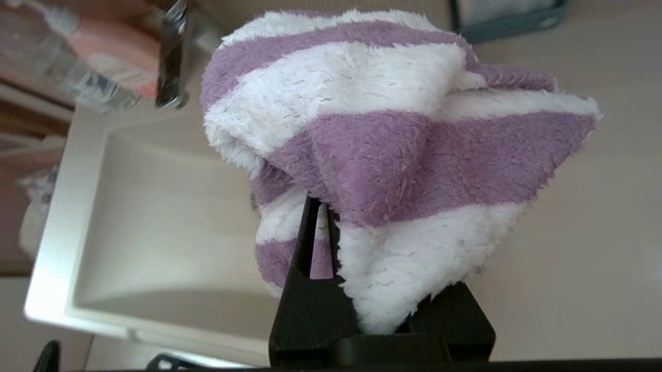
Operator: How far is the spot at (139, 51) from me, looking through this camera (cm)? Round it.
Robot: ~47 cm
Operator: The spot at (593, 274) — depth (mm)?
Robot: ~306 mm
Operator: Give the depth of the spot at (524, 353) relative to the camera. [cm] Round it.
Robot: ~32 cm
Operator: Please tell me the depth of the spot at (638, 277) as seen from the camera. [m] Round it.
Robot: ~0.29 m
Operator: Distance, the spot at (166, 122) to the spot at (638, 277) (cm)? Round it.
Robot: ~62 cm
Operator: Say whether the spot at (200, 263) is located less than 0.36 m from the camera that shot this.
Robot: no
